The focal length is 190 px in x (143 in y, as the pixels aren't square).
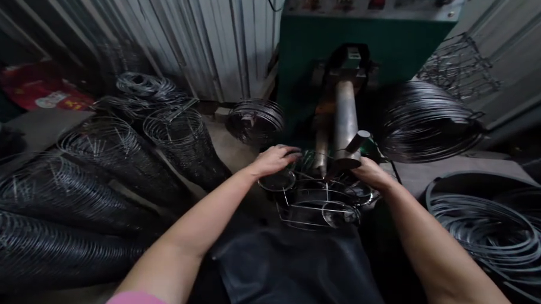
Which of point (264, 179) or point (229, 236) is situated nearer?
point (229, 236)

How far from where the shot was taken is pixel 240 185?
1.092 ft

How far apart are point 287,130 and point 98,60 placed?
134.3 centimetres

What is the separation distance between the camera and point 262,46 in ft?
3.291

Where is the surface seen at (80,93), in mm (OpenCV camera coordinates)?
(-1251, -506, 1202)

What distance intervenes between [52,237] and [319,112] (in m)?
0.876

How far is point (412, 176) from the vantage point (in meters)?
0.653

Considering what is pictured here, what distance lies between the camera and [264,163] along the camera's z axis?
1.207 feet

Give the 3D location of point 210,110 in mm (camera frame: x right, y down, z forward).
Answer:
(-485, -437, 1498)

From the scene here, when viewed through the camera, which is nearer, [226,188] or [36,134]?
[226,188]

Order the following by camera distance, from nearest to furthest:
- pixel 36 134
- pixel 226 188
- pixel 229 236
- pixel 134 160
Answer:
pixel 226 188, pixel 229 236, pixel 134 160, pixel 36 134

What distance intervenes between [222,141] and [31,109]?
3.504 feet

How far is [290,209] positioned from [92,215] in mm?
814

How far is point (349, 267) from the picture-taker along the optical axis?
1.374ft

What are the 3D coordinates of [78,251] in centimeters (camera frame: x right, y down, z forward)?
(-56.3, 38.9, 54.1)

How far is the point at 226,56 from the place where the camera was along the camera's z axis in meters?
1.077

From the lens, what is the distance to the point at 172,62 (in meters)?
1.163

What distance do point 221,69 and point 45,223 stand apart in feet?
3.888

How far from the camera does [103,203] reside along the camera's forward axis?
2.108ft

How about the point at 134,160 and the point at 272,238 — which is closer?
the point at 272,238

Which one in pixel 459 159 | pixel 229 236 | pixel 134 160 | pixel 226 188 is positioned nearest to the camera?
pixel 226 188

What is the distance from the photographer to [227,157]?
1.392m

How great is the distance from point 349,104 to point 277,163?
208 mm
